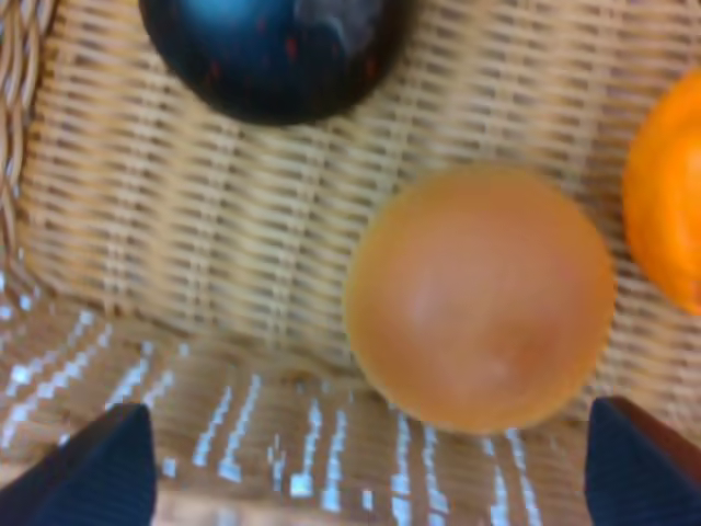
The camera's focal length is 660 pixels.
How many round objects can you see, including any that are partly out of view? Three
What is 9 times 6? 54
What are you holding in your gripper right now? Nothing
What distance separates the red-orange peach at column 482, row 297 from the camera? Answer in a sentence. It's about 14.8 centimetres away.
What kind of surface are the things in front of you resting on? A light tan woven wicker basket
